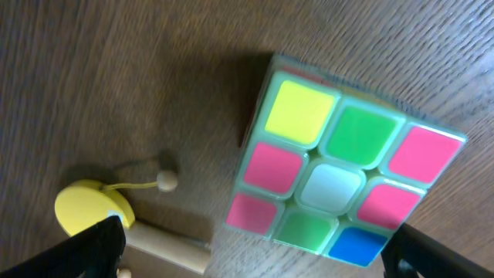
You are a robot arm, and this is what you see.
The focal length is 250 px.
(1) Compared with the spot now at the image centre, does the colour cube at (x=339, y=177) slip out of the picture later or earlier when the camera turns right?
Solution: later
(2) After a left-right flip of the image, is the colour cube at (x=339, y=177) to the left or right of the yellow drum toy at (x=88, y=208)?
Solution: left
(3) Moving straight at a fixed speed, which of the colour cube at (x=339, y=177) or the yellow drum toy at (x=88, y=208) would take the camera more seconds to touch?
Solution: the yellow drum toy
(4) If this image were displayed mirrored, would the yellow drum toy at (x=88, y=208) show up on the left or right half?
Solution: right
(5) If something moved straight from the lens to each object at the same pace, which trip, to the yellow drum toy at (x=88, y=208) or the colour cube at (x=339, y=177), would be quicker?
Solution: the colour cube
